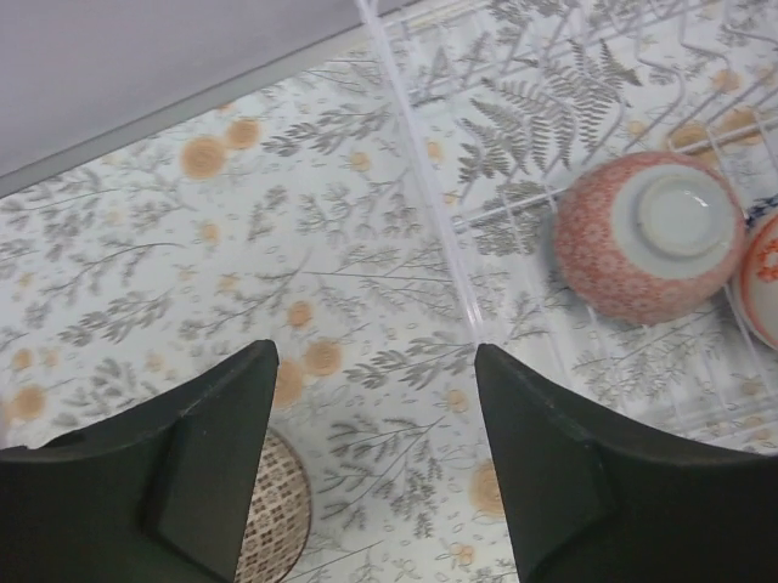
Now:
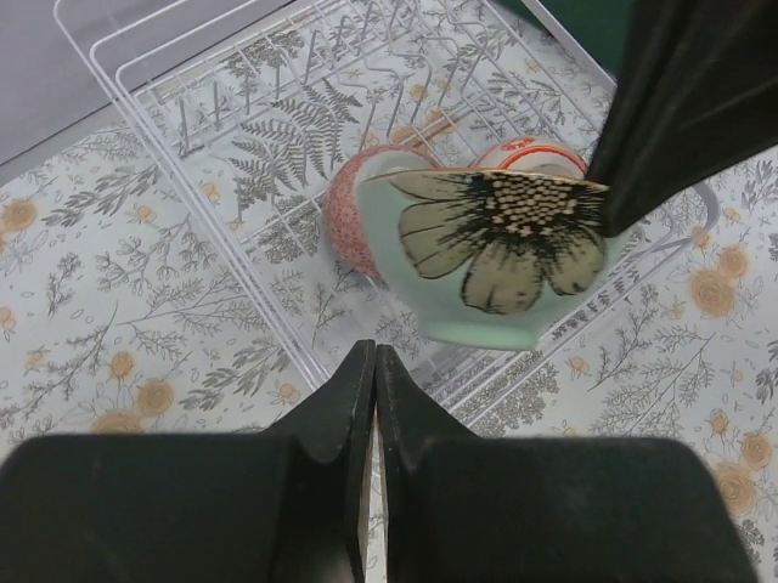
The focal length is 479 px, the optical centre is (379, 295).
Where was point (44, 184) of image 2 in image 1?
[271, 106]
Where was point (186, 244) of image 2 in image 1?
[392, 206]
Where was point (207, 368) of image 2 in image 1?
[380, 345]
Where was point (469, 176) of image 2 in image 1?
moved
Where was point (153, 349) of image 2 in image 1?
[333, 308]
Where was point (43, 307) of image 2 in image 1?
[243, 234]
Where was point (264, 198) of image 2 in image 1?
[490, 175]
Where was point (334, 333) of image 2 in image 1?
[526, 352]
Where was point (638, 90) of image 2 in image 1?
moved
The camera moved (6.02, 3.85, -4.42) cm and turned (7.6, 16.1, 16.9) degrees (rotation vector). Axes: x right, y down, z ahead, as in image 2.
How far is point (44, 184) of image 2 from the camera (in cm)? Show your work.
In image 1: (271, 106)
Lens distortion: small
Without the rotation = (271, 106) rotated by (-7.6, -16.1, -16.9) degrees = (77, 220)
Parallax in y = 220 − 184 = 36 px
Pixels from centre = 220 − 295 = -75 px
Depth = (focal length × move down − pixels from centre × move ahead) / parallax = (479 × 3.85 − (-75) × (-4.42)) / 36 = (1844.15 − 331.5) / 36 = 1512.65 / 36 = 42.0 cm
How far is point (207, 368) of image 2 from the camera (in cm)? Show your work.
In image 1: (380, 345)
Lens distortion: small
Without the rotation = (380, 345) rotated by (-7.6, -16.1, -16.9) degrees = (268, 431)
Parallax in y = 431 − 368 = 63 px
Pixels from centre = 431 − 295 = 136 px
Depth = (focal length × move down − pixels from centre × move ahead) / parallax = (479 × 3.85 − 136 × (-4.42)) / 63 = (1844.15 − (-601.12)) / 63 = 2445.27 / 63 = 38.8 cm
